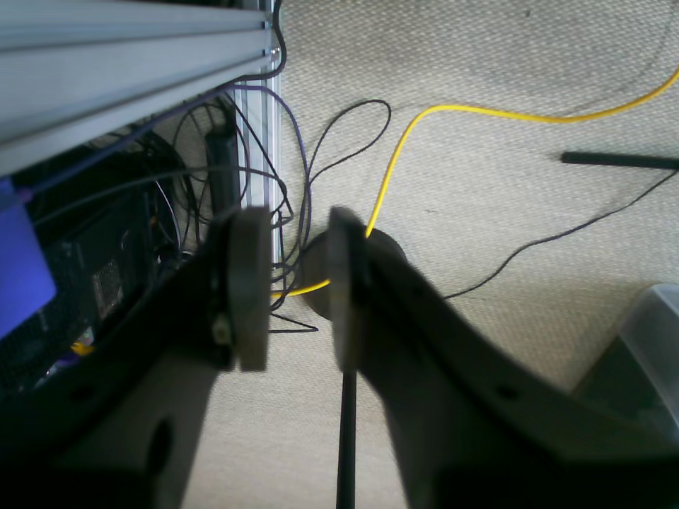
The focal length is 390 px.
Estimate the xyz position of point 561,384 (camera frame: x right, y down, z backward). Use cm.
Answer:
(48.9, 29.0, -91.7)

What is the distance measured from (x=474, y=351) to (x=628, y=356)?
892 millimetres

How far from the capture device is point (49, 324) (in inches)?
16.92

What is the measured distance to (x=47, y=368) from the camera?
1.437 feet

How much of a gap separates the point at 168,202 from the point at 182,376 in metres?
0.644

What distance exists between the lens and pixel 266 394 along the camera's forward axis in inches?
39.79

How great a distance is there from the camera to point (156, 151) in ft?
2.185

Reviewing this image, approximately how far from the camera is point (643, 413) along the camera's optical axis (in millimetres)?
731

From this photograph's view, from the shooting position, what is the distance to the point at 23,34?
0.439 feet

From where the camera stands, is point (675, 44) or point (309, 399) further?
point (309, 399)

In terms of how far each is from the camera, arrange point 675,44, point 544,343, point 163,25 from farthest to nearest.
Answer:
point 544,343, point 675,44, point 163,25

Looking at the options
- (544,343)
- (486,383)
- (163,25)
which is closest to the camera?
(486,383)

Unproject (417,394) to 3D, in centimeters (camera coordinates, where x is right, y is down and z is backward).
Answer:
(1.4, 2.6, -7.3)

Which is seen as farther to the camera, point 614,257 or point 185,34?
point 614,257

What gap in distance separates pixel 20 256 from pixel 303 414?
1017 millimetres

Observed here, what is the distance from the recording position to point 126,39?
0.199m

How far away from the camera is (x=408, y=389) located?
0.077 m

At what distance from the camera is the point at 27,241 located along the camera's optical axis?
0.126 meters

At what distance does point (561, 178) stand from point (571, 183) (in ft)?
0.060

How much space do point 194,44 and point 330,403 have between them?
0.916m

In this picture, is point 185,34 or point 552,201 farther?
point 552,201

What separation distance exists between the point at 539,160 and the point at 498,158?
0.063 meters

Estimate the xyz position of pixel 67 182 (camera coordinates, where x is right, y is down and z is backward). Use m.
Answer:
(-0.405, -0.108, -0.534)
